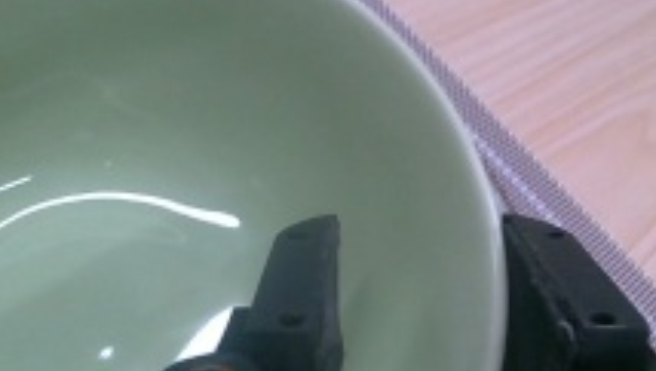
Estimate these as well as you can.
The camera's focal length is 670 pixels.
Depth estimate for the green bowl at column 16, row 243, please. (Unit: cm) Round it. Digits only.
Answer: 16
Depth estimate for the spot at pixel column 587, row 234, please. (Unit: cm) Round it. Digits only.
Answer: 20
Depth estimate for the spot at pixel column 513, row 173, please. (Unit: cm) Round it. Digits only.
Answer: 21
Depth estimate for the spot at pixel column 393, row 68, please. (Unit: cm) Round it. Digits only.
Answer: 12
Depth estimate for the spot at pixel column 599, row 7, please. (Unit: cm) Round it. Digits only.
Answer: 27
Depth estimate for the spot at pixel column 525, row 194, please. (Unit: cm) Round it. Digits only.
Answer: 20
